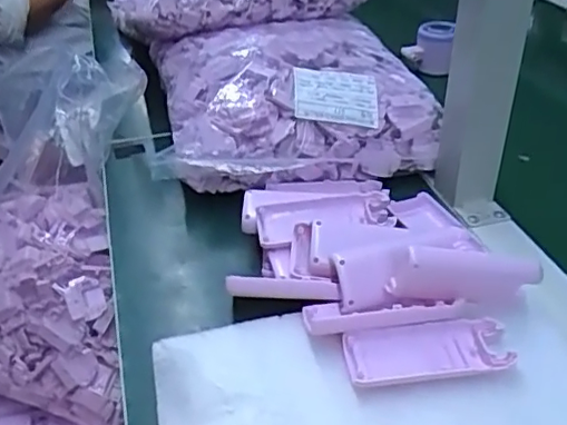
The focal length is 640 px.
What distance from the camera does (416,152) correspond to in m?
0.58

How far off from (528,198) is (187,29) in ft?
1.37

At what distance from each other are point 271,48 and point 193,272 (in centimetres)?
23.1

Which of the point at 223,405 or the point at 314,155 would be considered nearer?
the point at 223,405

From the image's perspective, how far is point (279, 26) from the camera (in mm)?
684

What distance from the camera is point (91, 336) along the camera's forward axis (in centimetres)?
57.8

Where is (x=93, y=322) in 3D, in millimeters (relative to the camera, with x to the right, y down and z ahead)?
(-174, 100, 578)

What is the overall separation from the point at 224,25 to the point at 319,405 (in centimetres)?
45.4

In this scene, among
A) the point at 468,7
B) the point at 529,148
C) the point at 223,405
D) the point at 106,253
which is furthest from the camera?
the point at 529,148

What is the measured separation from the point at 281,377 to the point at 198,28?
427 mm

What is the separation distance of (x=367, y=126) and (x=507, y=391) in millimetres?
269

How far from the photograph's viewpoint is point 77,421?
1.944ft

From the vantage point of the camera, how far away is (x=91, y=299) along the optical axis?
23.06 inches

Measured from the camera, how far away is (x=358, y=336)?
0.43 m

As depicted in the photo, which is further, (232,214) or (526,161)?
(526,161)

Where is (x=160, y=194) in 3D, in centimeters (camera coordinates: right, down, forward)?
(-11.6, -1.7, 59.7)

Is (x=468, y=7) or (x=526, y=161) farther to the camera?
(x=526, y=161)

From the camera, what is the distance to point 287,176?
57.3 centimetres

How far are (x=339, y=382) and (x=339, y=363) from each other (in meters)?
0.01

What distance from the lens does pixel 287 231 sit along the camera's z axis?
1.587ft

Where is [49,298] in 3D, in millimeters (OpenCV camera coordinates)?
(-210, 77, 568)

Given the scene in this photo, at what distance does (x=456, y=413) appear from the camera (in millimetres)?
384

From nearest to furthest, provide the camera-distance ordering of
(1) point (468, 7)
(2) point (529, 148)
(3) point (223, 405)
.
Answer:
(3) point (223, 405), (1) point (468, 7), (2) point (529, 148)
